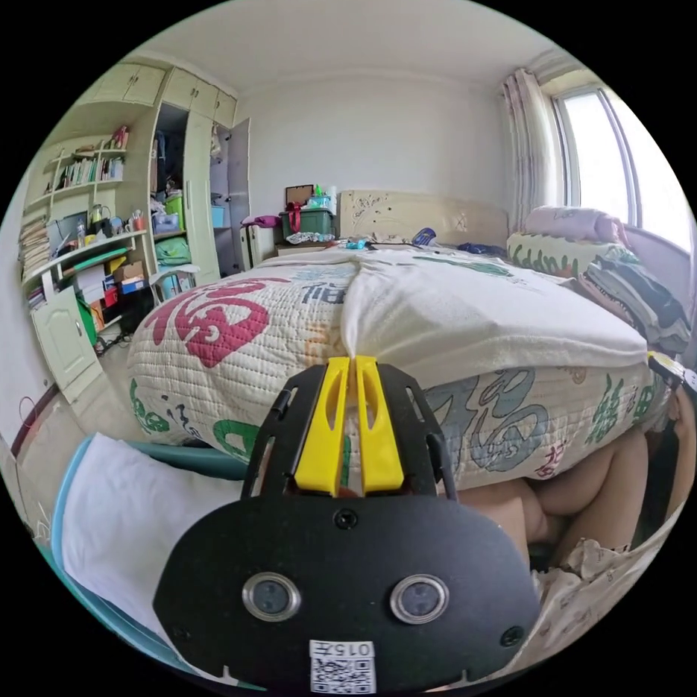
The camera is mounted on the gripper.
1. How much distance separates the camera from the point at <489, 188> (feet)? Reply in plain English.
That's 10 feet.
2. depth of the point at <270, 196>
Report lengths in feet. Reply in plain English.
About 12 feet from the camera.
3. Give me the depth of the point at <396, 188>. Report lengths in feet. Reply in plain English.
Around 11 feet.
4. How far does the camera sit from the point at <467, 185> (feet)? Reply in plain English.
Roughly 10 feet from the viewpoint.
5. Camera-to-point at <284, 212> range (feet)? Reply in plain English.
Estimated at 11 feet.
